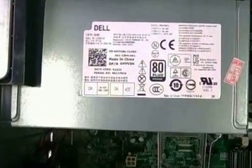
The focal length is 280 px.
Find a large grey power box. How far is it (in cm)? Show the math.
Location: (138, 61)
Endpoints: (43, 56), (248, 64)
Span in pixels = √((248 - 43)² + (64 - 56)²) = 205 px
True span ≈ 11.6 cm
Depth = focal length × true span / span in pixels = 280 × 11.6 / 205 = 15.8 cm
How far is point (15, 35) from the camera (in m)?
0.15
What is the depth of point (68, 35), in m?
0.16
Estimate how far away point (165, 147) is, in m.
0.30
